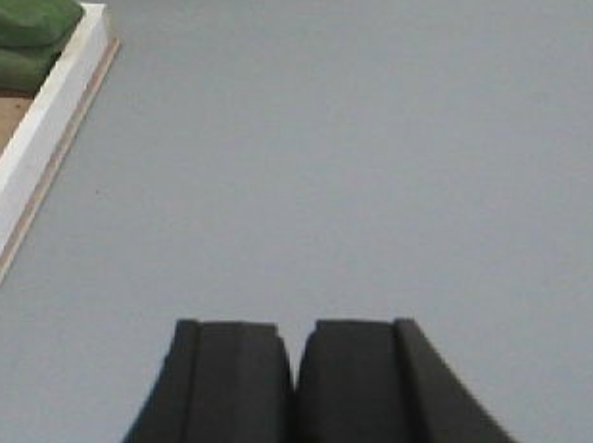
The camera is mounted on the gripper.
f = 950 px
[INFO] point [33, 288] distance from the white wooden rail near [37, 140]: 0.3 meters
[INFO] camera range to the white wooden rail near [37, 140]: 1.5 meters
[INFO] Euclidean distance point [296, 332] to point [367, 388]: 1.1 meters
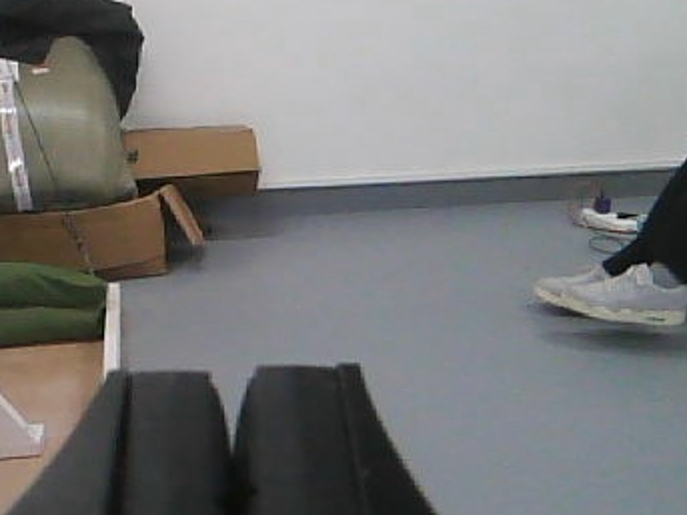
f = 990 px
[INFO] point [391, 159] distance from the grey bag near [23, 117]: 1.4 meters
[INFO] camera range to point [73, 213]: 2.8 meters
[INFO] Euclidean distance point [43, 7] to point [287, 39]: 0.9 meters
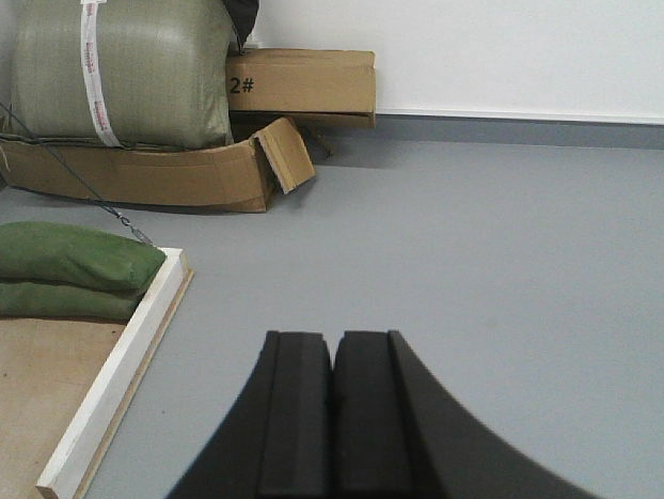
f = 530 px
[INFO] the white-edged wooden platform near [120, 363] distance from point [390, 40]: 1.4 meters
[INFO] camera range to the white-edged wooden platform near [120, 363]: 1.2 meters
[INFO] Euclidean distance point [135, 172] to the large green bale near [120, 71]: 0.3 meters
